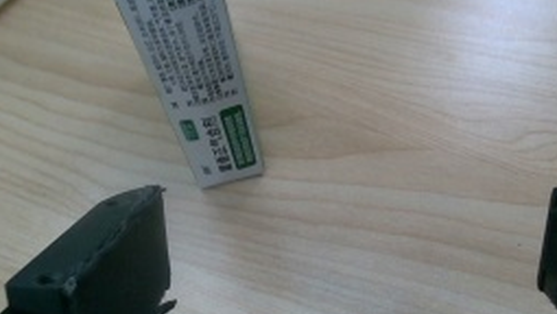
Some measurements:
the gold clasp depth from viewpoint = Not in this picture.
distance camera to the carton = 14.1 cm.
depth of the point at 239,44 = 25.0 cm.
measured depth of the point at 77,210 = 19.6 cm.
